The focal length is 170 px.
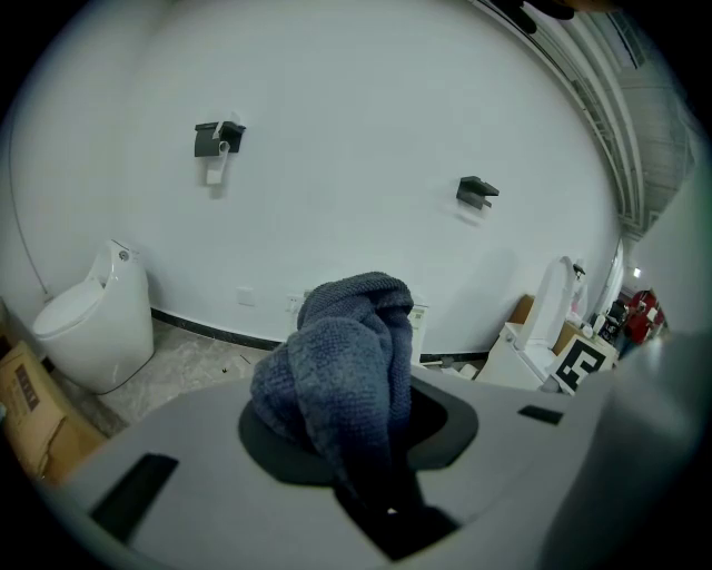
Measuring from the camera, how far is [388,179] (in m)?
0.602

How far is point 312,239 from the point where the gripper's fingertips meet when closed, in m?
0.637

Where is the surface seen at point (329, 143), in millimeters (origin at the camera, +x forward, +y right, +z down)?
(525, -96, -532)

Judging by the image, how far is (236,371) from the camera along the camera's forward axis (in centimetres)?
69.7

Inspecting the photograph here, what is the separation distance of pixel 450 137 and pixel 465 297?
32.62 inches

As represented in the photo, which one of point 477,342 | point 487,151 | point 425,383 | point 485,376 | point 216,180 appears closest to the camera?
point 425,383

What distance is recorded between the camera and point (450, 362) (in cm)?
102.5

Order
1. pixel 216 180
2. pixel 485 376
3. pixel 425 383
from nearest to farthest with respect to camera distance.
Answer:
pixel 425 383 → pixel 216 180 → pixel 485 376

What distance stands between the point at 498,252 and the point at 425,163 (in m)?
0.647

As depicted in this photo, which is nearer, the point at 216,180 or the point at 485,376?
the point at 216,180

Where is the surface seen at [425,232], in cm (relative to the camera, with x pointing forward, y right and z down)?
(70.0, 31.5, -22.7)

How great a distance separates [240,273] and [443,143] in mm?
1081

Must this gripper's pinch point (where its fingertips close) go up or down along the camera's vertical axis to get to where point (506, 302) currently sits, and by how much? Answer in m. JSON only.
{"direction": "down", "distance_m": 0.083}

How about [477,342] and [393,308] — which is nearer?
[393,308]

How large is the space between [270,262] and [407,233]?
615mm

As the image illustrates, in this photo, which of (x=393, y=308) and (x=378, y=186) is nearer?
(x=393, y=308)

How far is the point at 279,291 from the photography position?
2.469 ft

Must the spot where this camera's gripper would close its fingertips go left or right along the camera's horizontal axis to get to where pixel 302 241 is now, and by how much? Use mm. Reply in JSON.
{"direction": "left", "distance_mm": 229}

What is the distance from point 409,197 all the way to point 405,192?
0.030m

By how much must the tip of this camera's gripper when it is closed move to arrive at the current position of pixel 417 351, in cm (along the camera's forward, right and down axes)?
(41.6, 20.5, 17.9)

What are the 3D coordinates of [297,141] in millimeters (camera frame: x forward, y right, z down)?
(509, -219, -538)

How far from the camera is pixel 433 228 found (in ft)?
2.287

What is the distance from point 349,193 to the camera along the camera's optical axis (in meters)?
0.612

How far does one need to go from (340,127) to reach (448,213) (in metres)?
0.580

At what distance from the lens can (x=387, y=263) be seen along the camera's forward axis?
74.6 centimetres

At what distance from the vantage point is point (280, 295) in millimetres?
762

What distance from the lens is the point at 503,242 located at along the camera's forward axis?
2.464ft
